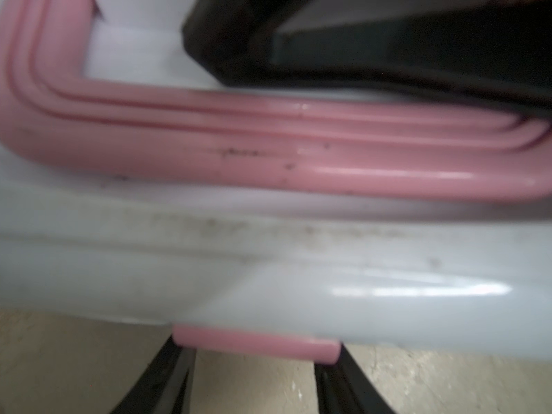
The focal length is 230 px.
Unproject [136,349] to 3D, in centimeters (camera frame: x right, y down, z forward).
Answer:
(-8.5, 8.1, 13.5)

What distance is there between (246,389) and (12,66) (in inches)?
6.35

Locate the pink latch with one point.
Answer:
(255, 344)

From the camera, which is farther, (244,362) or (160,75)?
(244,362)

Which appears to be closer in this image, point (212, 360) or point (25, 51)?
point (25, 51)

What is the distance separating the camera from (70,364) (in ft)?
0.425

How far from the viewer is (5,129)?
4.5cm

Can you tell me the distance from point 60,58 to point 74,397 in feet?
0.558

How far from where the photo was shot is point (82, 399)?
0.126 metres

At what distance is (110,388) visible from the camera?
12.9 cm

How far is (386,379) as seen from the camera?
141 millimetres

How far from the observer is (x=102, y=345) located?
134 mm

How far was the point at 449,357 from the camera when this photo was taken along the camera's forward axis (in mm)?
146

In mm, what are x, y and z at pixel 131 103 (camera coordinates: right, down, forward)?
(-31, -20, 46)

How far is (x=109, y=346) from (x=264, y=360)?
9.4 centimetres

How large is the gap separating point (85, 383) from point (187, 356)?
0.327 ft

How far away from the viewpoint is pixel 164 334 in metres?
0.138
